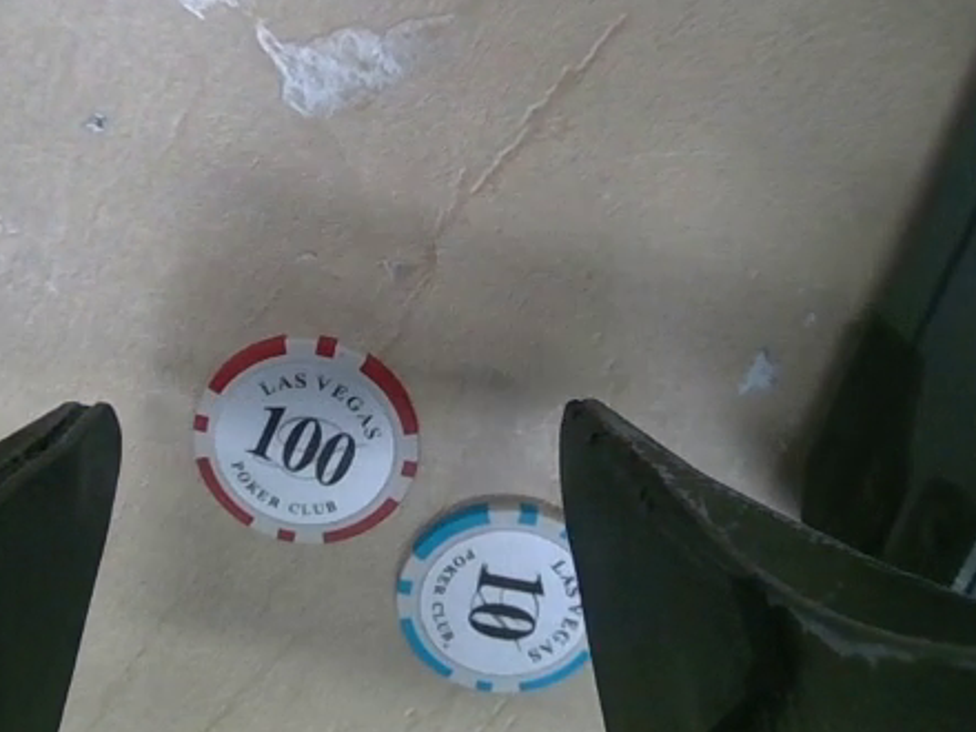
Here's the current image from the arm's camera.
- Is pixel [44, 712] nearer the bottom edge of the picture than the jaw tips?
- Yes.
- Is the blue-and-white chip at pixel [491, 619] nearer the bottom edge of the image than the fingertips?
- Yes.
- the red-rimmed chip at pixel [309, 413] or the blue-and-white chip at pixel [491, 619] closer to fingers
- Go with the red-rimmed chip.
